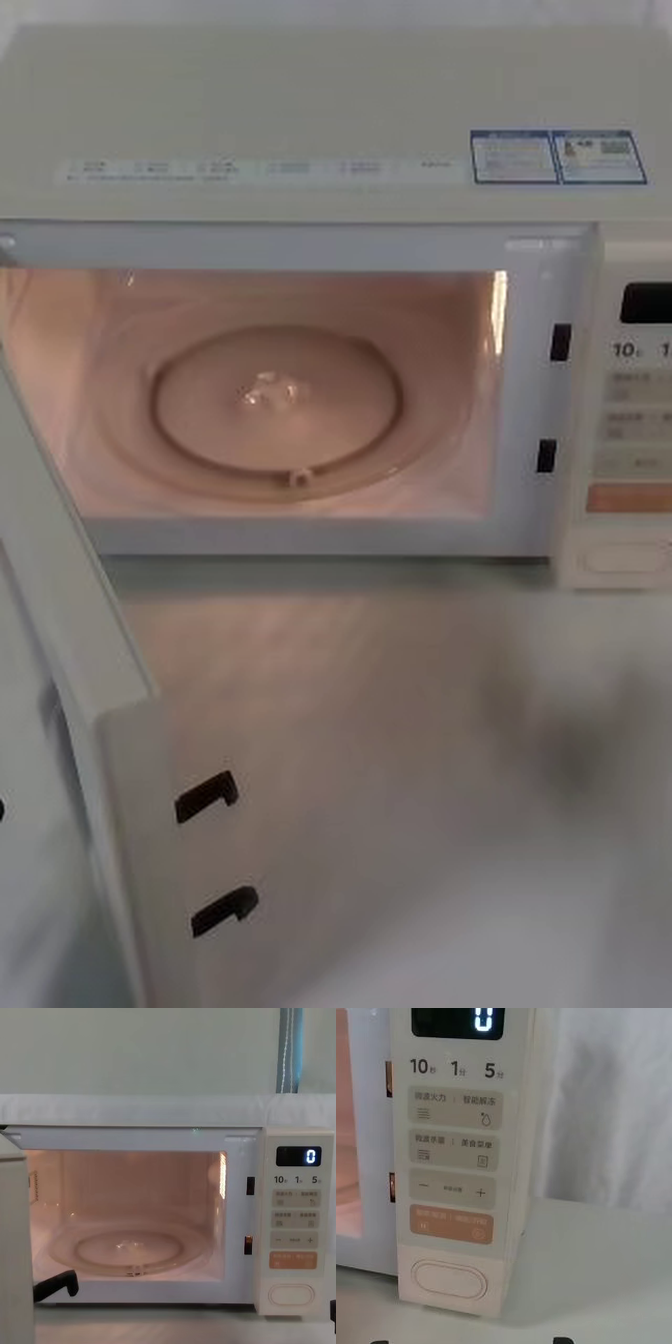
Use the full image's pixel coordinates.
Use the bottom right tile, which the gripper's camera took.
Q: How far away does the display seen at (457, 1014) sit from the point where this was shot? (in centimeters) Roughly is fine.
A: 22 centimeters
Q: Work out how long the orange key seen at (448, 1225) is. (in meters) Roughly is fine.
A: 0.06 meters
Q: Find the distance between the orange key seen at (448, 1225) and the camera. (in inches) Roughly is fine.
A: 11 inches
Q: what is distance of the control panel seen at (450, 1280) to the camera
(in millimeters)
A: 303 millimeters
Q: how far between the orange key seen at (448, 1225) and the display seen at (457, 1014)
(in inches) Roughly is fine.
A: 5 inches
